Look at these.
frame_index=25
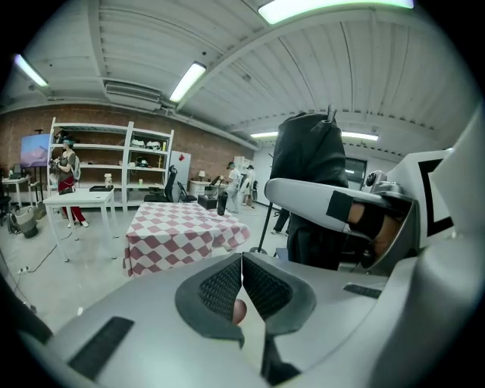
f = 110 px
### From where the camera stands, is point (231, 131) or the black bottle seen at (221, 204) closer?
the black bottle seen at (221, 204)

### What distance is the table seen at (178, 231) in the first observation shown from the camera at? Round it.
66 centimeters

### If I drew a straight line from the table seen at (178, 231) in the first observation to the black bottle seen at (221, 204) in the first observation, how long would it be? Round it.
46 centimeters

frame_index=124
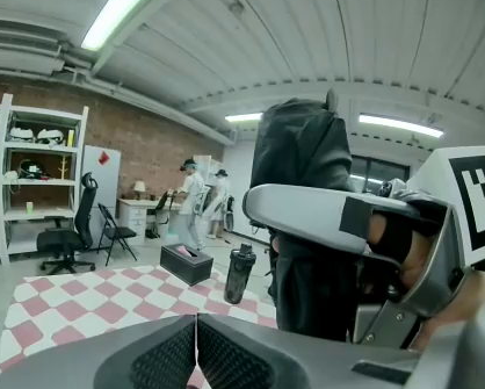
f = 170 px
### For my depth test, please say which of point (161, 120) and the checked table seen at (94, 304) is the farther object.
point (161, 120)

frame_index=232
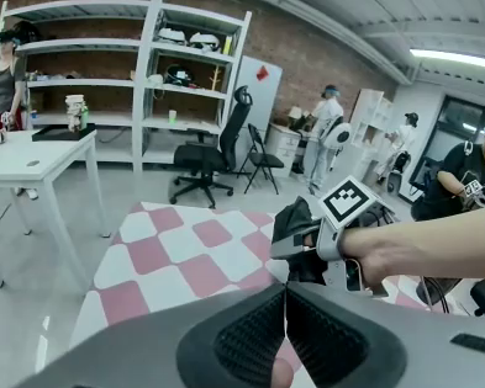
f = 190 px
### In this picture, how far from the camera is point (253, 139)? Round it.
235 centimeters

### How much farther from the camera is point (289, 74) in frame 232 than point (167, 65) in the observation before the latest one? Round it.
43 centimeters

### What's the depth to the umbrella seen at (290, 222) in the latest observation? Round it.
31 centimeters

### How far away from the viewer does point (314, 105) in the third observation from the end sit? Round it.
187 centimeters

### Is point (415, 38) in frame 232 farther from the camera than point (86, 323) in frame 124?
yes

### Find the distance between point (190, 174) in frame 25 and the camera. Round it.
376 centimeters

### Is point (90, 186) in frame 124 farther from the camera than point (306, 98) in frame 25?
no

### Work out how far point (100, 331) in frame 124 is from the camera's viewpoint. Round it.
26 centimeters

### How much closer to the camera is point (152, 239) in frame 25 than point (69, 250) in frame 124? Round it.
55 centimeters

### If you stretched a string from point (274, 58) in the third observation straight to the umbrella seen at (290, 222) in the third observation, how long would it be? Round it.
322 centimeters

